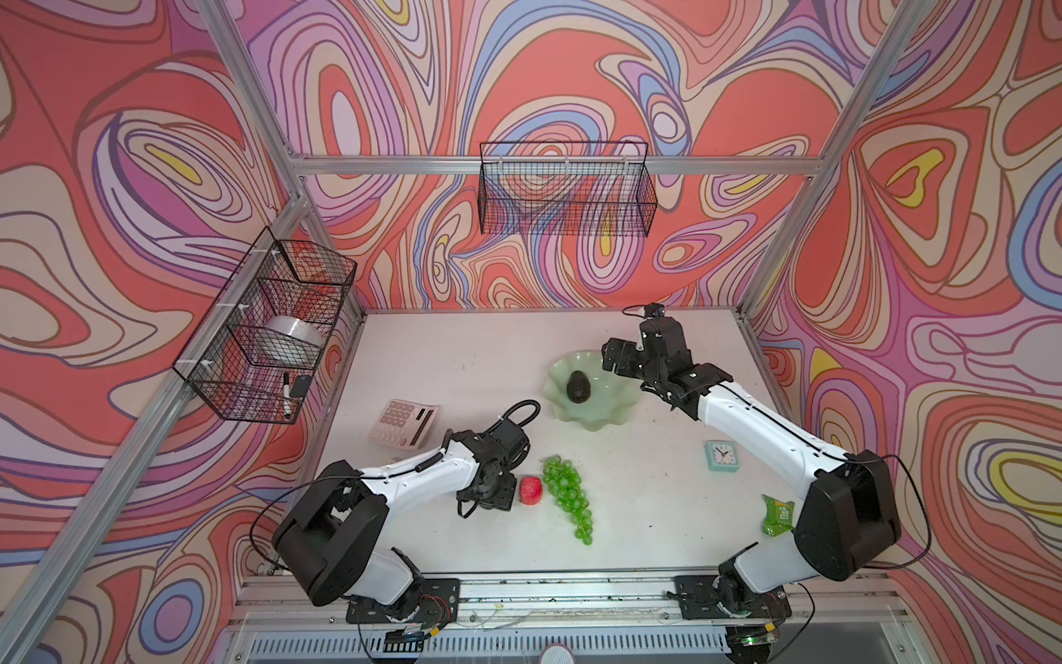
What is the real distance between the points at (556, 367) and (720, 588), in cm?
56.4
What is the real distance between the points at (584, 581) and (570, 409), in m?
0.376
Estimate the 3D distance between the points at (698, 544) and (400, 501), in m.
0.636
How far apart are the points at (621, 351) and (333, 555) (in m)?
0.553
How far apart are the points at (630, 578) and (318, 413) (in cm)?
84.2
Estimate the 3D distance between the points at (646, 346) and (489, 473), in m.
0.330
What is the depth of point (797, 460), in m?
0.473
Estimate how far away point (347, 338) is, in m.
1.219
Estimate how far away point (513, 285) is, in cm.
121.5
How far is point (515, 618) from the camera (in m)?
0.739
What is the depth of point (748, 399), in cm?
56.2
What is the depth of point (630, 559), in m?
0.817
